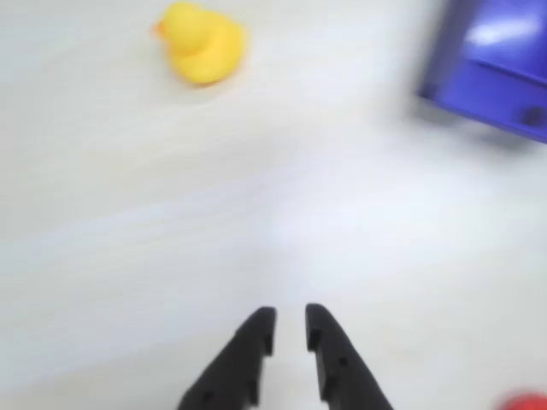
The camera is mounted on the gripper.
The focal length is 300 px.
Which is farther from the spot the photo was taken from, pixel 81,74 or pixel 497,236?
Between pixel 81,74 and pixel 497,236, the object deeper in the scene is pixel 81,74.
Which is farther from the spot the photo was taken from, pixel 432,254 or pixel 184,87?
Between pixel 432,254 and pixel 184,87, the object deeper in the scene is pixel 184,87.
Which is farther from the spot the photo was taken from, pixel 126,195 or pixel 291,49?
Between pixel 126,195 and pixel 291,49, the object deeper in the scene is pixel 291,49.
